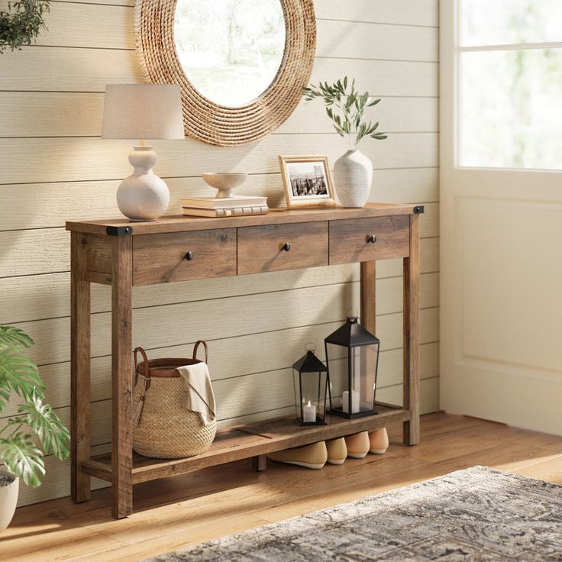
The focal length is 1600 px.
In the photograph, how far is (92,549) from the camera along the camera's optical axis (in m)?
4.51

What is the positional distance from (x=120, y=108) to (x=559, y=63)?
2.14 meters

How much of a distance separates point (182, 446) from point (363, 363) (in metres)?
1.09

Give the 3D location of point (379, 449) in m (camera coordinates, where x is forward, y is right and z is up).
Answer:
(6.00, 0.37, -0.63)

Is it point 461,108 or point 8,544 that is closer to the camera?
point 8,544

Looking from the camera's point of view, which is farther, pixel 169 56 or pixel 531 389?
pixel 531 389

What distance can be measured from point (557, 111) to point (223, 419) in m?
1.81

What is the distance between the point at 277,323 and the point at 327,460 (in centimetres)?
59

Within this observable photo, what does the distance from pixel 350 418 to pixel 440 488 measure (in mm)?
722

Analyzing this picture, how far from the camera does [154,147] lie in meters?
5.45

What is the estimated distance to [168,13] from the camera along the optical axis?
5352 mm

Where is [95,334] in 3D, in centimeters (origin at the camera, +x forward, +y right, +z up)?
(530, -62, -18)

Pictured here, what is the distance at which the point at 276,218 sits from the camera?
17.2 ft

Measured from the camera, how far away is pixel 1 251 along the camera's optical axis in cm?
496

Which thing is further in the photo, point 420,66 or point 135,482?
point 420,66

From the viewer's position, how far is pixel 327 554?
433 centimetres

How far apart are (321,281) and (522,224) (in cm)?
87

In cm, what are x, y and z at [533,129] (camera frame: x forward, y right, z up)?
(641, 101, 61)

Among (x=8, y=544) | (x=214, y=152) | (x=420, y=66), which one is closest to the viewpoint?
(x=8, y=544)

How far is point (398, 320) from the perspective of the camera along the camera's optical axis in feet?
22.2

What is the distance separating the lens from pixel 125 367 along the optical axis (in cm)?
485

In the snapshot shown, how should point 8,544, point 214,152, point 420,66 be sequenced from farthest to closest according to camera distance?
point 420,66 > point 214,152 > point 8,544

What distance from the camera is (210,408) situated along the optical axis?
518 centimetres
